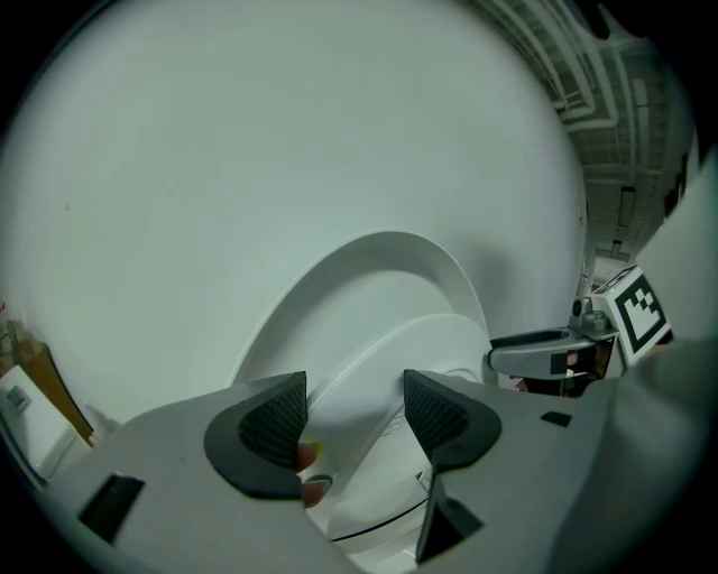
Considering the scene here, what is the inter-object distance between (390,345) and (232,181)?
0.241m

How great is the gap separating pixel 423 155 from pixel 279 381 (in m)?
0.358

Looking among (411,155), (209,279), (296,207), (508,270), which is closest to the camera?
(209,279)

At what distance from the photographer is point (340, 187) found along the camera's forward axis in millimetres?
203

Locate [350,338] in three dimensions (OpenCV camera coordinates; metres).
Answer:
(-0.007, 0.057, 0.187)

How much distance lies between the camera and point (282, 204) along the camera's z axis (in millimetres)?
174

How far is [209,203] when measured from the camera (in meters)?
0.145

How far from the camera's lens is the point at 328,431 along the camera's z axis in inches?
3.23

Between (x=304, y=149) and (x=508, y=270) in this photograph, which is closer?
(x=304, y=149)

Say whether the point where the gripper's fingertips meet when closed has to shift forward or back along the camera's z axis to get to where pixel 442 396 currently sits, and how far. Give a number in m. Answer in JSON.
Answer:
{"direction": "back", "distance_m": 0.052}

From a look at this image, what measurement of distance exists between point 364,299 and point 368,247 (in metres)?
0.061

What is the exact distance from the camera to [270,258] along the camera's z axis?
17.0cm

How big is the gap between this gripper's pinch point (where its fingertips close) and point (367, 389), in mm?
20

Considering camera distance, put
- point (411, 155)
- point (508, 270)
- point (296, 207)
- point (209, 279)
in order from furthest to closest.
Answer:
point (508, 270)
point (411, 155)
point (296, 207)
point (209, 279)

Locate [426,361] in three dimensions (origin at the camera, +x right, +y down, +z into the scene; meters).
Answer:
(0.048, 0.050, 0.105)

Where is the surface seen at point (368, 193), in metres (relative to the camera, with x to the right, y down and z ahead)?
(0.016, -0.134, 0.220)

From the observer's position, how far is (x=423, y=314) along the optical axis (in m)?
0.233

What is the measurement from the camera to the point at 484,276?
1.126 ft

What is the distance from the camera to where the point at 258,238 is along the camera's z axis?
165mm

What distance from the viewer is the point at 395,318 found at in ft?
0.698

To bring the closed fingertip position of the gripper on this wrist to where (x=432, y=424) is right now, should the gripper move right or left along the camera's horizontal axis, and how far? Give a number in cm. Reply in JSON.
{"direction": "right", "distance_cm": 2.7}

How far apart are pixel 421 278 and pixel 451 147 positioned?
290 mm

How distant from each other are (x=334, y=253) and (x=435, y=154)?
0.291 meters

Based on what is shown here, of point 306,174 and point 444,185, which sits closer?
point 306,174

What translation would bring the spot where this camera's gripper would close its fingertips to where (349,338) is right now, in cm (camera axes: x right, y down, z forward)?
(-1.6, 0.3, 7.7)

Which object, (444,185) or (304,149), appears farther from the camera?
(444,185)

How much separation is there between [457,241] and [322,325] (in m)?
0.291
